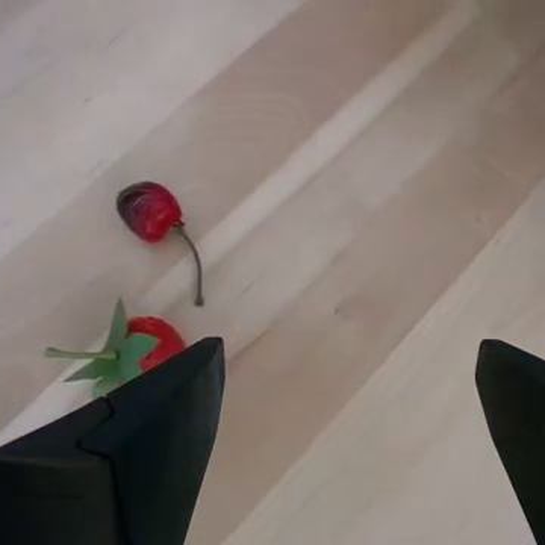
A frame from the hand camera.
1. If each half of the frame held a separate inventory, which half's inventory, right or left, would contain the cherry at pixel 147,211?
left
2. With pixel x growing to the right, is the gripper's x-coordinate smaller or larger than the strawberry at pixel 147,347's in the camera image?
larger
